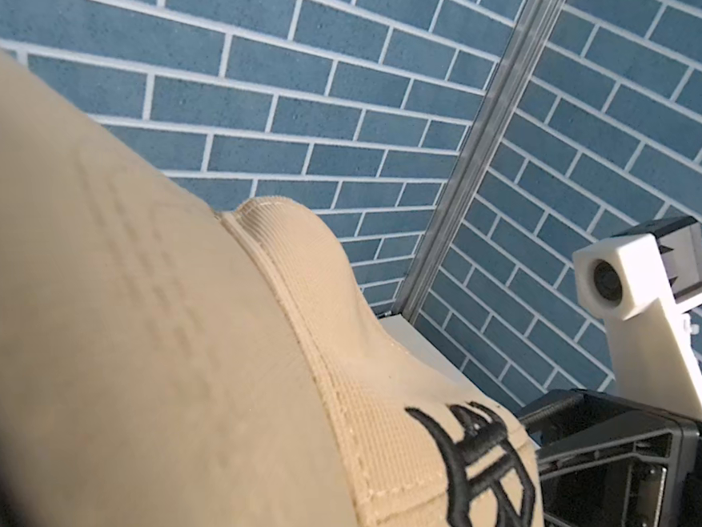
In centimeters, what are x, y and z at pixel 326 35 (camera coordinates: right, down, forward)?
(-2.3, -19.7, 54.0)

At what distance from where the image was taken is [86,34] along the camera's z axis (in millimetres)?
406

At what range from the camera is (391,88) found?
0.63 m

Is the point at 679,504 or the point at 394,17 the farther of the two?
the point at 394,17

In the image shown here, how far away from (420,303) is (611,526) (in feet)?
2.24

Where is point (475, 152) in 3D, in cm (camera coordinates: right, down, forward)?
(17.4, -14.0, 77.5)

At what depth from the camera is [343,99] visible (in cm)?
59.4

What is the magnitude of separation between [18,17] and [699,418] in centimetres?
44.5

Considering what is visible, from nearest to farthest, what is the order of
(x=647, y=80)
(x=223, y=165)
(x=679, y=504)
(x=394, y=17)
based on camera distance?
(x=679, y=504) → (x=223, y=165) → (x=394, y=17) → (x=647, y=80)

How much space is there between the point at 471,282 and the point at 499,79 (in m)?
0.27

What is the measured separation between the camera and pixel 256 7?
1.572 ft

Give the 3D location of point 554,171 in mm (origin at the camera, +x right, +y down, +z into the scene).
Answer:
(268, -108, 720)

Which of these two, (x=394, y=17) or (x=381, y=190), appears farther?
(x=381, y=190)

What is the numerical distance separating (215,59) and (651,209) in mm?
509

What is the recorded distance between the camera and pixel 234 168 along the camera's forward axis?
1.800ft

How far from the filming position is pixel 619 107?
2.166ft

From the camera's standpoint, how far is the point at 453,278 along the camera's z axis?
83.8 cm

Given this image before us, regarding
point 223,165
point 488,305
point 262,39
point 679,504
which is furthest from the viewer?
point 488,305

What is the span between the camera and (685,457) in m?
0.20

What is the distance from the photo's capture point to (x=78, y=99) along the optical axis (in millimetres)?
426

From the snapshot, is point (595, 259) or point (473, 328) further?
point (473, 328)

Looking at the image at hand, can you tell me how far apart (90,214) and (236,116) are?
1.555 feet

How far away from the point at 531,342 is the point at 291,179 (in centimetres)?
40.8
